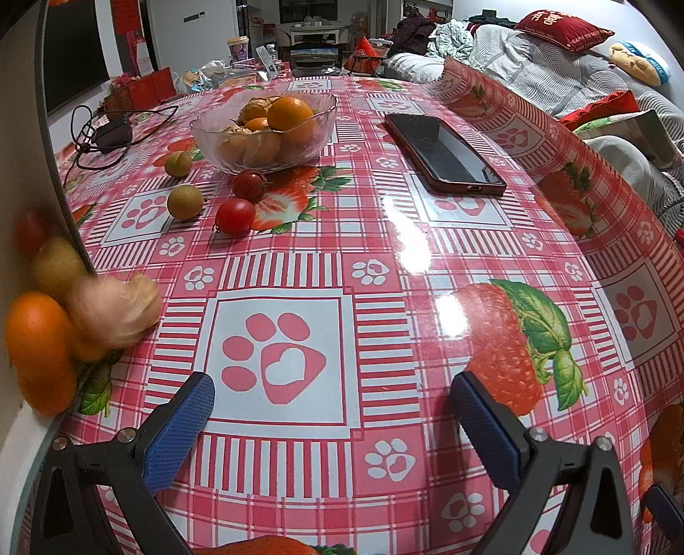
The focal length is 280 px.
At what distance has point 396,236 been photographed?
0.166m

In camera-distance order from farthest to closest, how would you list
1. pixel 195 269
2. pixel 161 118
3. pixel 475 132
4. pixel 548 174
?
pixel 161 118, pixel 475 132, pixel 548 174, pixel 195 269

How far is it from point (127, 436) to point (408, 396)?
106 mm

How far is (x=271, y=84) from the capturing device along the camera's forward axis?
0.429m

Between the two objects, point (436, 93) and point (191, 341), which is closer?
point (191, 341)

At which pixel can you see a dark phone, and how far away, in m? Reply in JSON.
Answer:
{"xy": [445, 154], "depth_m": 0.224}

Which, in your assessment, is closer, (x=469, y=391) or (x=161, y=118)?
(x=469, y=391)

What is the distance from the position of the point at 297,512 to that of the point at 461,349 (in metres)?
0.100

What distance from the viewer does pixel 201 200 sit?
170 mm

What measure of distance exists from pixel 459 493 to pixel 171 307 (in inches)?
6.47

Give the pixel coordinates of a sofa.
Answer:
(566, 77)

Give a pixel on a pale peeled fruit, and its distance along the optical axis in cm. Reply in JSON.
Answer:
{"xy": [120, 311], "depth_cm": 10.2}

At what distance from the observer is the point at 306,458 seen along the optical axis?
0.293ft

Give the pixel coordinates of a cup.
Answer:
[239,49]

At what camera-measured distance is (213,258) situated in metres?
0.152

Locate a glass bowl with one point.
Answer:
[266,136]

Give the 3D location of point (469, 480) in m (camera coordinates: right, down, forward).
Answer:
(0.053, 0.081, 0.082)

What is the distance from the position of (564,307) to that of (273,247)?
18.5cm

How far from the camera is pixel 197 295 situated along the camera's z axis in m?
0.135

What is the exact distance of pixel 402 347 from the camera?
0.121 metres

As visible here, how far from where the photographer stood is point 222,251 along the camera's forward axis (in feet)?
0.513

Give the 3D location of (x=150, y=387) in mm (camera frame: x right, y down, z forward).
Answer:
(-90, 51, 102)
